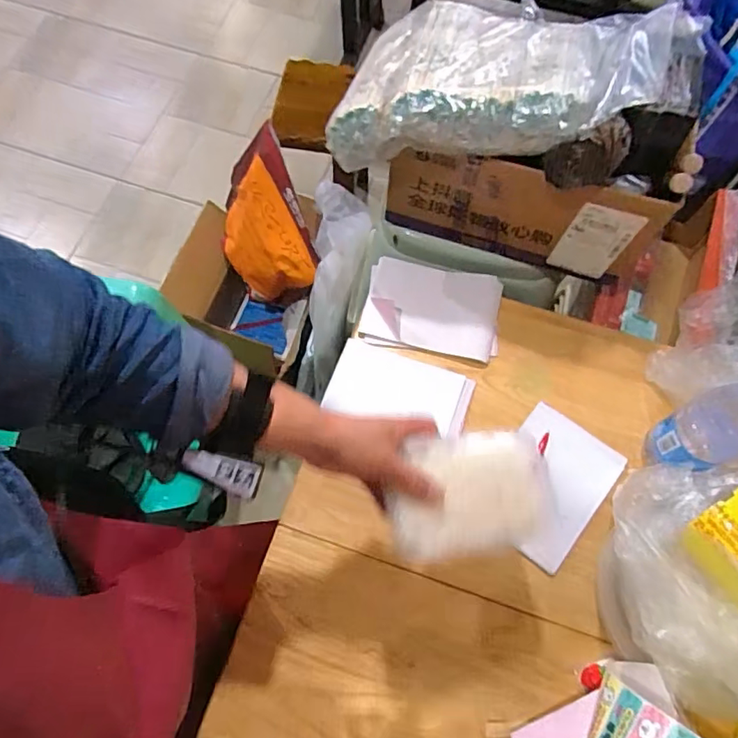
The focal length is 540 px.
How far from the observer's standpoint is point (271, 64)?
2.050 metres

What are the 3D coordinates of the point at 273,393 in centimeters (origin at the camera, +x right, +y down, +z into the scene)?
(-8.0, 2.2, 45.1)

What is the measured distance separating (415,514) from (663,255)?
88.7cm

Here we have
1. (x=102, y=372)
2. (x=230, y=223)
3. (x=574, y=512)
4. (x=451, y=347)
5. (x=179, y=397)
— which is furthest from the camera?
(x=230, y=223)

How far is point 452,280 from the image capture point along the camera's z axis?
2.494 feet

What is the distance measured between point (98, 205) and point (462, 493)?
5.613ft

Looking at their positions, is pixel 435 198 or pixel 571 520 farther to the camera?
pixel 435 198

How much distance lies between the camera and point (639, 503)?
578mm

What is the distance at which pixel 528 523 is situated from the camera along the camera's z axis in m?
0.485

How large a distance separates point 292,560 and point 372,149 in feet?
1.577

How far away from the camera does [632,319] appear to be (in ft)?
2.688

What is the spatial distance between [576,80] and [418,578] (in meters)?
0.564

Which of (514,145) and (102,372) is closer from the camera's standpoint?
(102,372)

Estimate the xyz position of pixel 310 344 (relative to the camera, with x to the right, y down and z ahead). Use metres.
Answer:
(-0.115, -0.046, 1.062)

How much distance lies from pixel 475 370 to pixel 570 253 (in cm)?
20.7

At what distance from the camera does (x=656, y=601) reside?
46.9cm

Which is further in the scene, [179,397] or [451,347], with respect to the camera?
[451,347]

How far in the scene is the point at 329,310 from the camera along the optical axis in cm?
102.4

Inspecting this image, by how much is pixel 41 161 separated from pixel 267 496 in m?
1.336

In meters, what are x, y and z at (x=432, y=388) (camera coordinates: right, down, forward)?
(0.081, 0.026, 0.696)

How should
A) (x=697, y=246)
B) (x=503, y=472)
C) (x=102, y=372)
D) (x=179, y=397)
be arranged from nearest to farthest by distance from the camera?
(x=102, y=372) < (x=179, y=397) < (x=503, y=472) < (x=697, y=246)

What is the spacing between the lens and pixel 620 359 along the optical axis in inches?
28.55

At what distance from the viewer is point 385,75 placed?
0.657m
